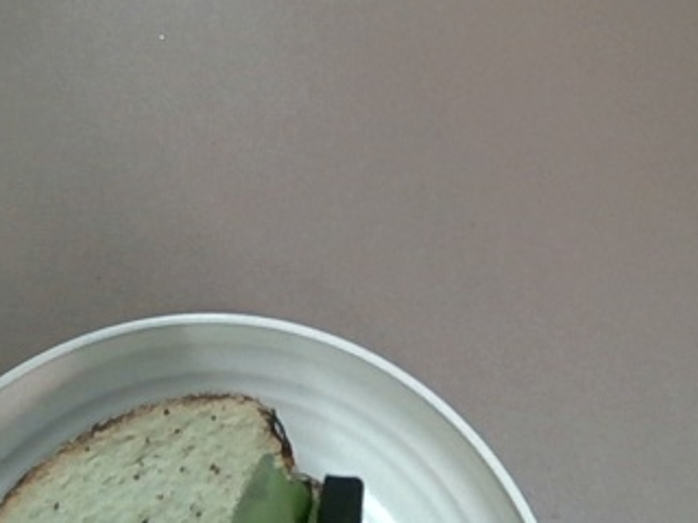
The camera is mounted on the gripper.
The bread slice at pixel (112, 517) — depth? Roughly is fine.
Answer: 235mm
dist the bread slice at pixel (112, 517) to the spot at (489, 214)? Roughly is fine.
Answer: 149mm
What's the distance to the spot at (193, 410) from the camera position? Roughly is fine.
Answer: 243mm
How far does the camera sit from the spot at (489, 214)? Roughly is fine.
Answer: 282mm
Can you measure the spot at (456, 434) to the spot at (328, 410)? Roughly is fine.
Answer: 38mm
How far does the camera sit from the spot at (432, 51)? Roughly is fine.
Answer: 301mm
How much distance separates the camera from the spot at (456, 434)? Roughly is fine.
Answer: 235mm
